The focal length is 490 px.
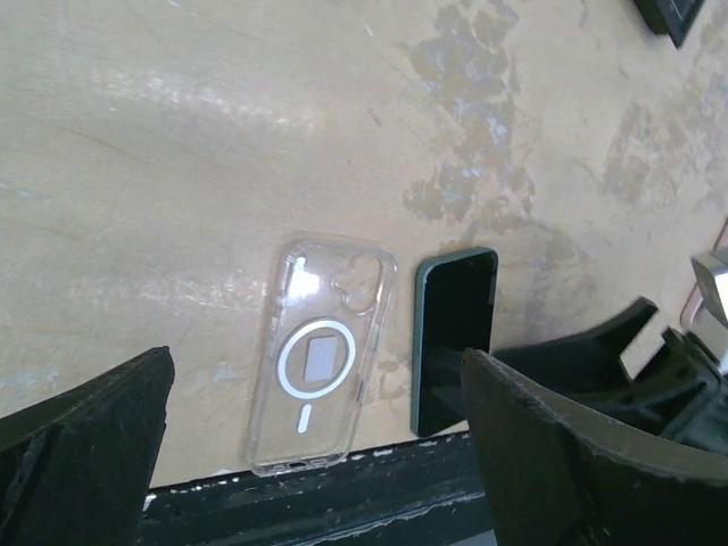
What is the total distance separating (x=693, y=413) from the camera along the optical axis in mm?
270

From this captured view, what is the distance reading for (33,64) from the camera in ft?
0.621

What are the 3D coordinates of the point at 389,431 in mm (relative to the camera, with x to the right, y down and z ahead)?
(19, 119, 367)

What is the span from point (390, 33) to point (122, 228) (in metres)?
0.178

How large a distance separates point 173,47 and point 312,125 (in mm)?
78

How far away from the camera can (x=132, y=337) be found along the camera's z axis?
0.241 metres

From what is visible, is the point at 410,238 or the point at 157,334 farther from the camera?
the point at 410,238

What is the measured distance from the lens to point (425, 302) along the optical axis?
1.100 ft

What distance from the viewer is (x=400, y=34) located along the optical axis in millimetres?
278

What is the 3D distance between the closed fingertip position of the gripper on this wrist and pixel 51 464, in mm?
77

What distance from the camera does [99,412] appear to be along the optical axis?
0.327ft

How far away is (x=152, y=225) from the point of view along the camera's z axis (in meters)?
0.232

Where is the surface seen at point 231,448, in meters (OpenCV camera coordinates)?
(-0.081, 0.107, 0.292)

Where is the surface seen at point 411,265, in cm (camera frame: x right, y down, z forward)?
(3.1, -0.5, 33.1)

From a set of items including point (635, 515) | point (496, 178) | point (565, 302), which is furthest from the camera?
point (565, 302)

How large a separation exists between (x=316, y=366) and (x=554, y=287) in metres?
0.235

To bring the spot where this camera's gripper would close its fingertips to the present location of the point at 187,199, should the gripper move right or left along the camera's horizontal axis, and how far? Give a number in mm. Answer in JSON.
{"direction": "left", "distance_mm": 73}

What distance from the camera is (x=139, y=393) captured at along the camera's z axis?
12.0 cm

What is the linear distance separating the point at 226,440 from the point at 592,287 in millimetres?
355

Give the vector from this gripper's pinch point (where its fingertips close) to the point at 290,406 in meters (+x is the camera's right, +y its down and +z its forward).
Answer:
(-0.032, 0.059, 0.160)

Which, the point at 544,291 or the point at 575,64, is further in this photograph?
the point at 544,291

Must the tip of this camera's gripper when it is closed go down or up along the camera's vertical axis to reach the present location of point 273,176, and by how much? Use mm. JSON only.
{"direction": "up", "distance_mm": 77}

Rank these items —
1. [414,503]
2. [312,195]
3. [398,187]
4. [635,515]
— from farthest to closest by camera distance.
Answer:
[414,503] → [398,187] → [312,195] → [635,515]

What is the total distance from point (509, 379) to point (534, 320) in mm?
334

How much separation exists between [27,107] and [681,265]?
2.013ft

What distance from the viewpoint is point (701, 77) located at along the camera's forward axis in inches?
18.41

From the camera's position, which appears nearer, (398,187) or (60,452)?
(60,452)
